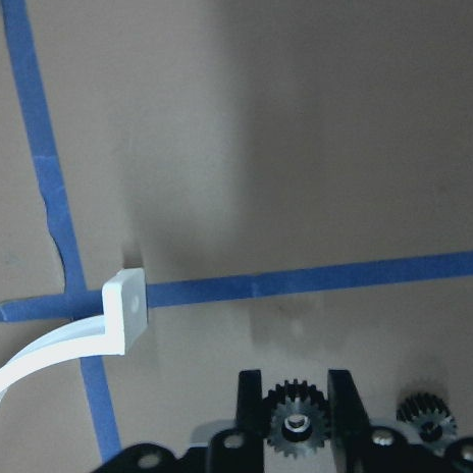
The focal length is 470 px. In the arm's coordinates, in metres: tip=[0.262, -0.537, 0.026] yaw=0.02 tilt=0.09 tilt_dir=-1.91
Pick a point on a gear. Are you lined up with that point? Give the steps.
Gear: pixel (297, 406)
Going straight down, the gripper lands at: (291, 356)
Gap right in the image ~ 0.000 m
Gap up in the image ~ 0.010 m (measured in the arm's xy plane; from this camera angle, the point appears below the landing spot)
Image right, in the arm's axes = (cos(yaw), sin(yaw)) = (cos(0.02), sin(0.02)) = (1.000, 0.020)
Image up, in the arm's axes = (-sin(yaw), cos(yaw)) = (-0.020, 1.000)
Move = gap right * image right + gap up * image up = 0.000 * (1.000, 0.020) + 0.010 * (-0.020, 1.000) = (0.000, 0.010) m
New position = tip + move = (0.262, -0.537) + (0.000, 0.010) = (0.262, -0.527) m
Length of the move = sqrt(0.000**2 + 0.010**2) = 0.010 m
Lined up (within 0.02 m)? 0.010 < 0.02, so yes
